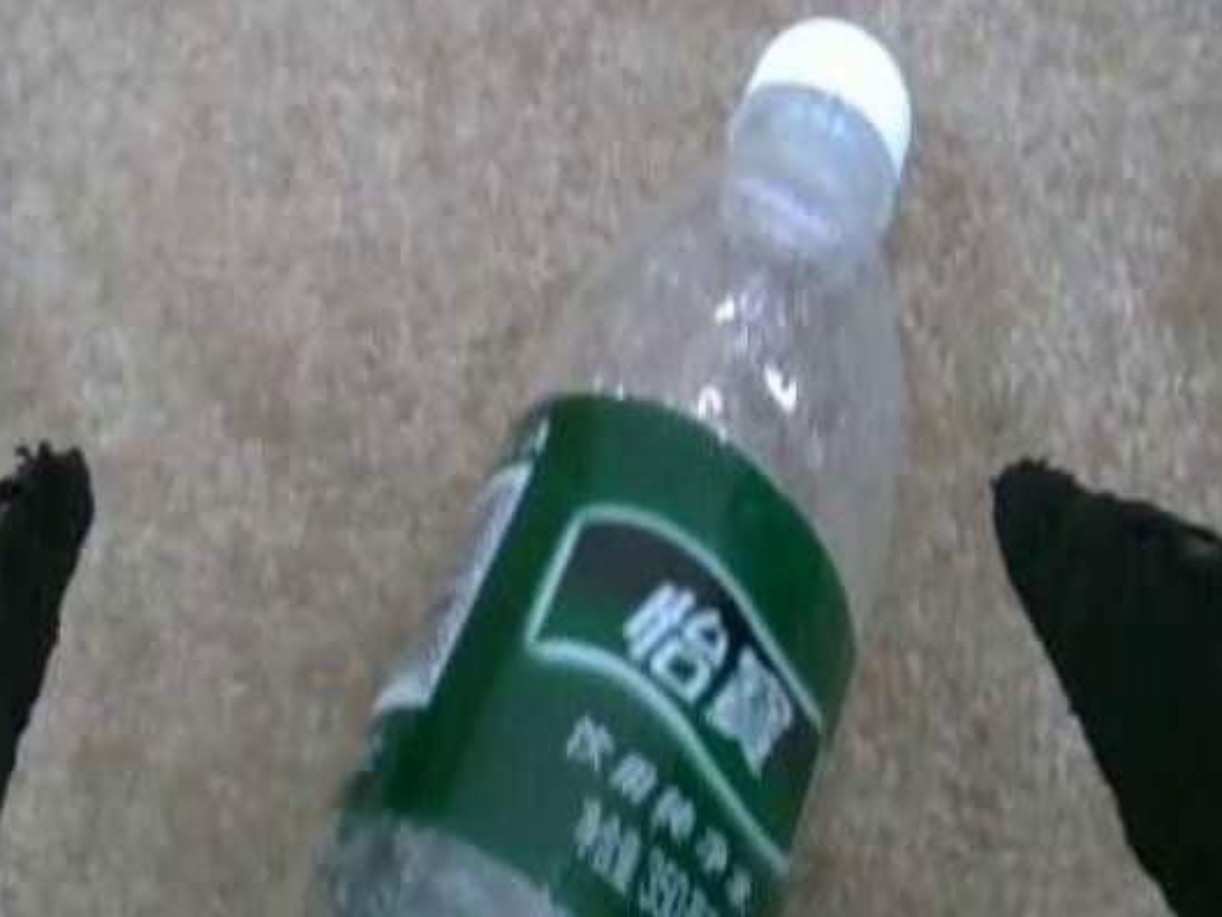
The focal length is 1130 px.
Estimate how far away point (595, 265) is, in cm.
24.5
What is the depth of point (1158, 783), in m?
0.10
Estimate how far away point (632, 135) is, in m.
0.26
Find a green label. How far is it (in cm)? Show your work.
Location: (614, 705)
Edges: (438, 614), (804, 795)
Apparent span = √((804 - 438)² + (795 - 614)²) = 408 px
Actual span ≈ 5.0 cm
Distance from the camera = focal length × actual span / apparent span = 1130 × 5.0 / 408 = 13.8 cm
